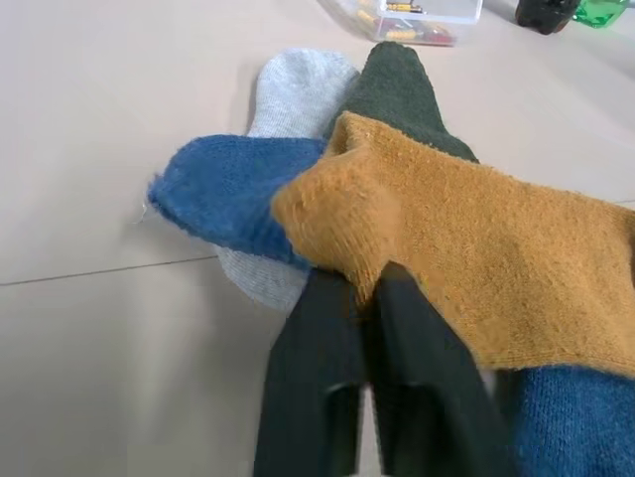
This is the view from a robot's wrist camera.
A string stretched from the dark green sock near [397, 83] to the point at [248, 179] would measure 120 millimeters.
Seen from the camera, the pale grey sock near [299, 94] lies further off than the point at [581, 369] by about 105 millimeters.
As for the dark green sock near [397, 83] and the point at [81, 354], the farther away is the dark green sock near [397, 83].
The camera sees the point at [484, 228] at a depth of 133 millimeters.
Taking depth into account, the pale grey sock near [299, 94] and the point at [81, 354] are 174 millimeters apart.
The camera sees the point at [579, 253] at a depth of 141 millimeters.
